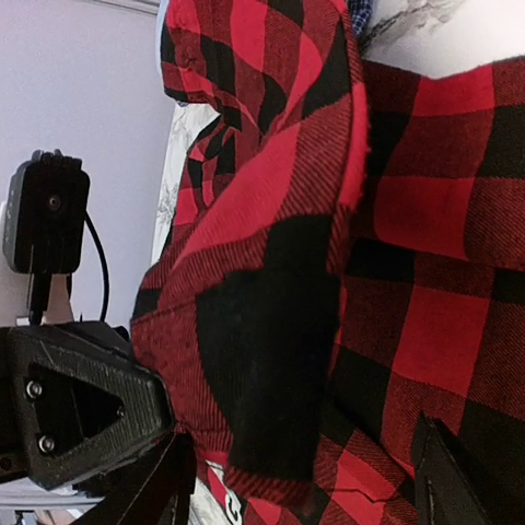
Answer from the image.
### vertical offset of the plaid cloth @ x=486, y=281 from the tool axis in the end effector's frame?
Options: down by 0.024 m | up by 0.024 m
up by 0.024 m

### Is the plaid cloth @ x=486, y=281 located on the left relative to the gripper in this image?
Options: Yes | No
No

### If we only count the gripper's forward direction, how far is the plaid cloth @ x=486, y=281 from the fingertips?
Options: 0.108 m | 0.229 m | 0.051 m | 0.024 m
0.051 m

